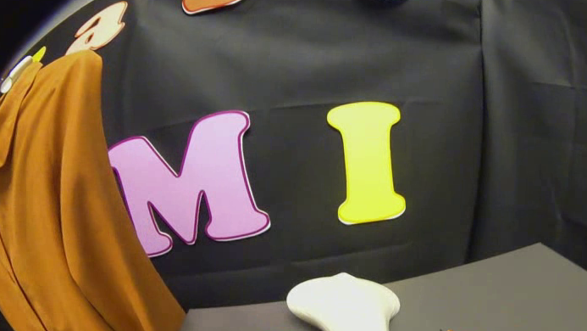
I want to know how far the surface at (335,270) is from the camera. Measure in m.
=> 0.679 metres.
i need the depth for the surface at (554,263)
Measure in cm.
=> 21.8 centimetres.
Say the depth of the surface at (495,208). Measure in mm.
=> 663 millimetres.
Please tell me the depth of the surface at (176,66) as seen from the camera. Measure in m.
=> 0.581 metres.
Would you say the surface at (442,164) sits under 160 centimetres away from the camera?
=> Yep.
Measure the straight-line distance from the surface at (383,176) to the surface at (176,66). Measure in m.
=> 0.604 metres.
